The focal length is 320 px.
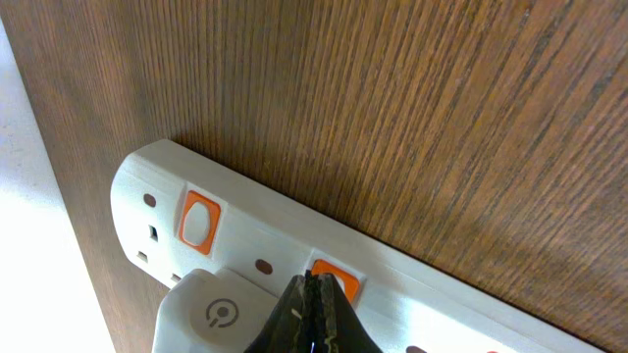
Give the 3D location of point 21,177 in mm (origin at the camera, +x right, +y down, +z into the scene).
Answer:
(-188, 2, 204)

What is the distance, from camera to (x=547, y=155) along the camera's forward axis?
3.06 inches

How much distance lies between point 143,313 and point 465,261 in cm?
25.7

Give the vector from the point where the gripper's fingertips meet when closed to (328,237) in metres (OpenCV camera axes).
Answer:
(0.006, -0.014, 0.012)

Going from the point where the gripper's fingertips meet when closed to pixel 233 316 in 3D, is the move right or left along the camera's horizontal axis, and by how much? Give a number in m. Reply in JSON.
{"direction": "left", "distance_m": 0.023}

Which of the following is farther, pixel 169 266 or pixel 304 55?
pixel 169 266

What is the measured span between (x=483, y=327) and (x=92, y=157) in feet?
0.675

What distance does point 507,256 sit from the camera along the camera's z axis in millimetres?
93

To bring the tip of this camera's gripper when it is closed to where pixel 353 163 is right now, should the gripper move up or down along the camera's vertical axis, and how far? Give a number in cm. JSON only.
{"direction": "up", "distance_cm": 3.9}

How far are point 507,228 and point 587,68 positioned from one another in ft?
0.146

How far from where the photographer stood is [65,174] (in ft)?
0.692

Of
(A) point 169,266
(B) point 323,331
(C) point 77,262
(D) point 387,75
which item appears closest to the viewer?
(B) point 323,331

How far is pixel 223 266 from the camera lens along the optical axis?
117 mm

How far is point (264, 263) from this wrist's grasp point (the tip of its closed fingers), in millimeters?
22

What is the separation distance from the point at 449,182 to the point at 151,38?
0.392 ft

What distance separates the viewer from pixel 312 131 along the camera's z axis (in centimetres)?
10.6

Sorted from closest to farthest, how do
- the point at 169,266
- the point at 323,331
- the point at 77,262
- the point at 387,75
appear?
the point at 323,331 < the point at 387,75 < the point at 169,266 < the point at 77,262

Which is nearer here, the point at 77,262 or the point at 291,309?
the point at 291,309

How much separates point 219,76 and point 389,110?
0.204 feet

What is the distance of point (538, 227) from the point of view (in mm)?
86

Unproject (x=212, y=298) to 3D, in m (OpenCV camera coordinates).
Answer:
(-0.030, 0.037, 0.097)

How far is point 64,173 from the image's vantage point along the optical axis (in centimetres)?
21.0

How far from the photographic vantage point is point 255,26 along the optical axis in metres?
0.099

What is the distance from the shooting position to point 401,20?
0.080 meters

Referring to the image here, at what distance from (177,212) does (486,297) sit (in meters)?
0.110

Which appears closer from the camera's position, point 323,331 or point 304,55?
point 323,331

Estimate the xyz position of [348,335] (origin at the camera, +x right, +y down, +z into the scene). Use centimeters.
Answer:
(0.7, 3.1, 6.1)
